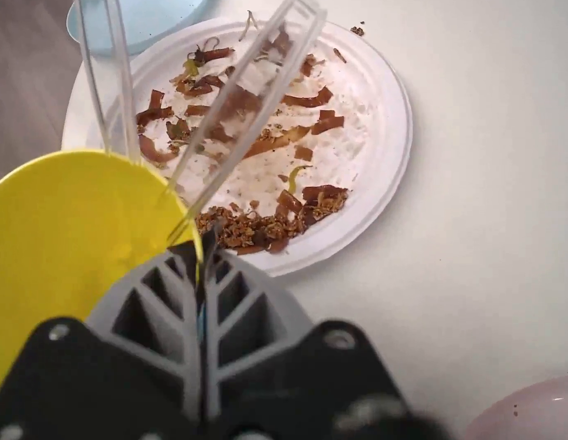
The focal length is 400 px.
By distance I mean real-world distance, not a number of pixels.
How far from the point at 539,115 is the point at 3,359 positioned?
0.37 m

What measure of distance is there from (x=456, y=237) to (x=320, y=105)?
0.463ft

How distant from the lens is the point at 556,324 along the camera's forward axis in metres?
0.25

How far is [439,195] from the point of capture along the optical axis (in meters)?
0.29

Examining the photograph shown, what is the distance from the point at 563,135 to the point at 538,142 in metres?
0.02

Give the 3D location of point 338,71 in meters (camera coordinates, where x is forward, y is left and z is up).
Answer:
(0.337, -0.050, 0.124)

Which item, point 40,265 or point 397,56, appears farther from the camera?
point 397,56

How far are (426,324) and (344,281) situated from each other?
0.05 m

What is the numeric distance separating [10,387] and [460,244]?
0.27m

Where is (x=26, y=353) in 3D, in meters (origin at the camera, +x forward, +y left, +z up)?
(0.068, 0.046, -0.026)

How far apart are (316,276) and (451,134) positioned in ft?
0.49

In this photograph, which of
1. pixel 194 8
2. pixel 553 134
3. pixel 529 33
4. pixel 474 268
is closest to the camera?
pixel 474 268

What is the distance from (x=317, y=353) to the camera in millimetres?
80

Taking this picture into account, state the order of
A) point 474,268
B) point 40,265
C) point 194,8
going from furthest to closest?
1. point 194,8
2. point 474,268
3. point 40,265

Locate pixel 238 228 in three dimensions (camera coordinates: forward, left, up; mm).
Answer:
(275, 29, -7)

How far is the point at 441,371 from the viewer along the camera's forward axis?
0.804ft

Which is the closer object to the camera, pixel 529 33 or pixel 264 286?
pixel 264 286

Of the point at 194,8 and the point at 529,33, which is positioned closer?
the point at 529,33

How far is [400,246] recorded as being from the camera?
0.912 feet

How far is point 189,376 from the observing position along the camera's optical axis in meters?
0.07

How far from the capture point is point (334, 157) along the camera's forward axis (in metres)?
0.31

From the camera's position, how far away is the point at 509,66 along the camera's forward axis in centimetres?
33.0

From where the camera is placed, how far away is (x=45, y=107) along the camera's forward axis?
142.0 centimetres
